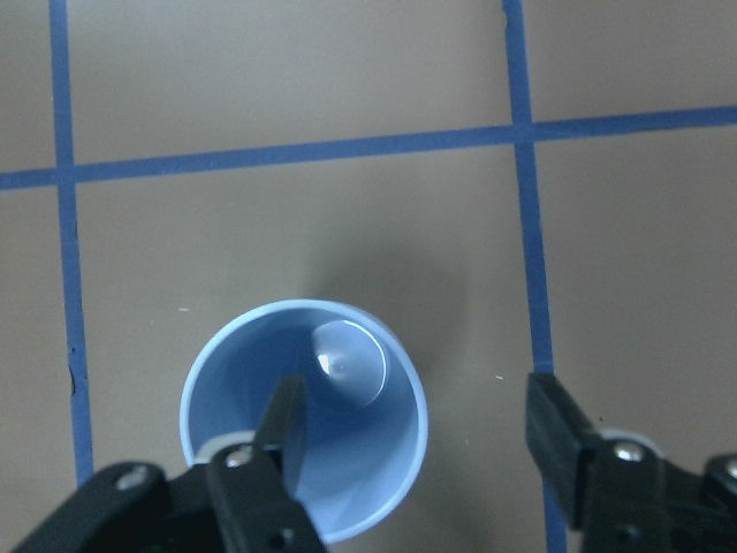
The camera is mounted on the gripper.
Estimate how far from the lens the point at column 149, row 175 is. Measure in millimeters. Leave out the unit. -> 283
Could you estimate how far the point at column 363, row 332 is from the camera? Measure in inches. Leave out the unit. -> 10.6
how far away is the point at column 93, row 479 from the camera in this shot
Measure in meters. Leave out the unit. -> 0.099
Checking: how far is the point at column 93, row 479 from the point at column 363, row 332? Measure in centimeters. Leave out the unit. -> 17.7
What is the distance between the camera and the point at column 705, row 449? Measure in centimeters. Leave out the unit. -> 26.3
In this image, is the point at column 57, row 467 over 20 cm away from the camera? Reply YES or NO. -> YES
